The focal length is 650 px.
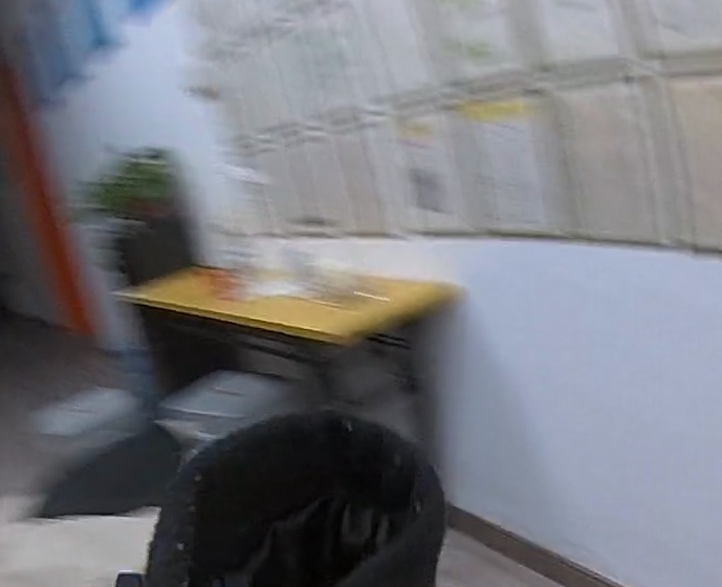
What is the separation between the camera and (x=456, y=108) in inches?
58.54

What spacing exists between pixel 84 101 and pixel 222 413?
250.8cm

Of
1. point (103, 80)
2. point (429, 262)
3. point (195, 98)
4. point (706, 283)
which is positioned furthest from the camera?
point (103, 80)

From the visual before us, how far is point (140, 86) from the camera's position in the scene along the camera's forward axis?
9.037 ft

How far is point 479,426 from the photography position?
1.727 metres

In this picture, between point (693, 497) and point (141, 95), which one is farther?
point (141, 95)

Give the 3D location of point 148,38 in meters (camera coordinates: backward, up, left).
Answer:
(-2.541, 1.152, 0.845)

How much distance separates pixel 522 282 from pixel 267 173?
3.516 ft

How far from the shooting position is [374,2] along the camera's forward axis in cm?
155.8

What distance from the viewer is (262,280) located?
2122 mm

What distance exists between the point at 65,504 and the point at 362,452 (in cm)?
67.8

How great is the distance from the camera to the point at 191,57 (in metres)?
2.331

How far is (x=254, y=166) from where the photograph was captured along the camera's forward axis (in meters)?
2.254

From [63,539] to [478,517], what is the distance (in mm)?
1421

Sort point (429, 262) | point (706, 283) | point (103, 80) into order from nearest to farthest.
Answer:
point (706, 283), point (429, 262), point (103, 80)

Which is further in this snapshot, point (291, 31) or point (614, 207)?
point (291, 31)

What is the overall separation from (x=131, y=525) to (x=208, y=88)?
1.995m

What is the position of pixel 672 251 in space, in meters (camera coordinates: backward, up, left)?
(-1.151, 0.108, -0.618)

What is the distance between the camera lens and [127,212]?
2.717 m

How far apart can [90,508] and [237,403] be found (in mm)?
1110

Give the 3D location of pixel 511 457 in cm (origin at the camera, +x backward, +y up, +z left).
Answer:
(-165.1, -41.6, -41.9)

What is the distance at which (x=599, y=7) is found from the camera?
1100 millimetres

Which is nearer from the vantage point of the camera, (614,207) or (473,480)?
(614,207)
